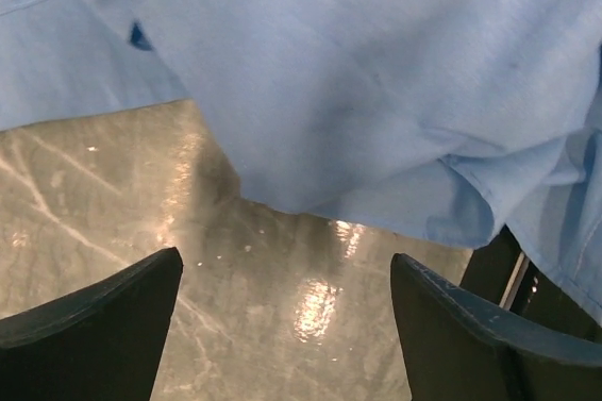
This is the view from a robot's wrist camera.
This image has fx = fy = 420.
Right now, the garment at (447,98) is 9.3 centimeters from the gripper tips.
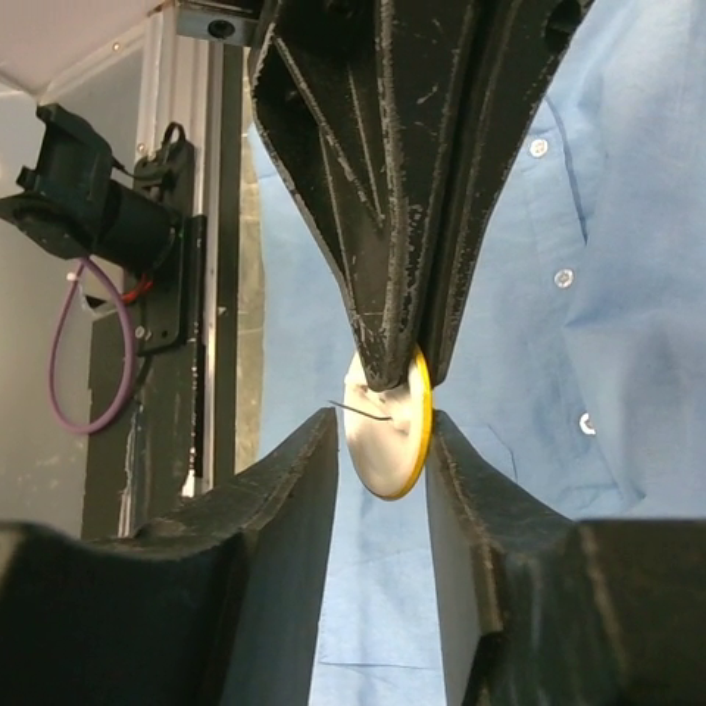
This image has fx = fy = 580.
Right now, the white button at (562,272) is 22.1 centimeters from the gripper tips.
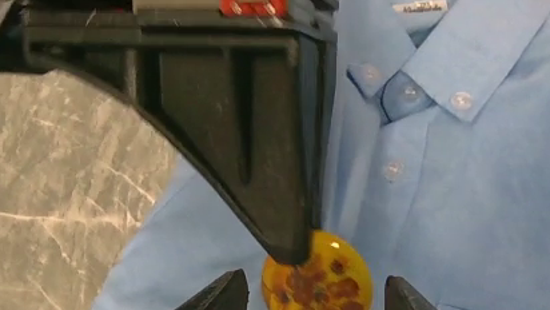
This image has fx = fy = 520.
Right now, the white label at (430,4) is 21.2 centimeters from the gripper tips.
